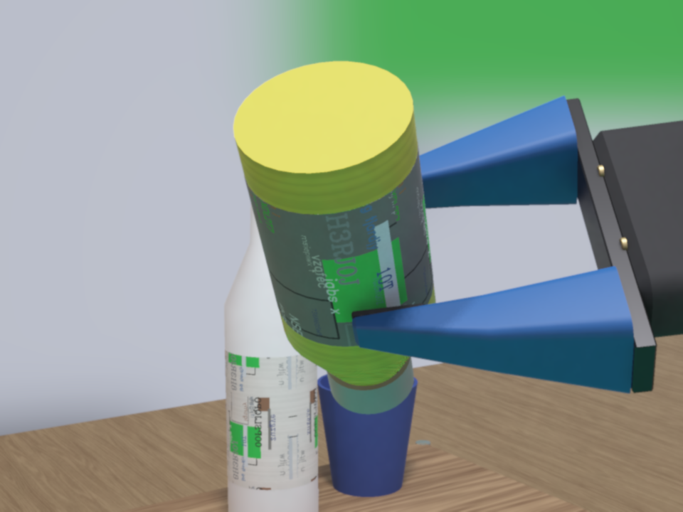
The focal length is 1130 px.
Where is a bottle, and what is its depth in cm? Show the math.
Location: (339, 215)
Opposite edges: (263, 248), (427, 228)
Size in pixels = √((427 - 263)² + (248 - 228)²) = 165 px
Real size ≈ 5.0 cm
Distance from the camera = focal length · real size / size in pixels = 1130 · 5.0 / 165 = 34.2 cm
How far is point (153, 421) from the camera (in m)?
4.398
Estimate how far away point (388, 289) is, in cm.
33.7
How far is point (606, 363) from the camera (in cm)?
31.7
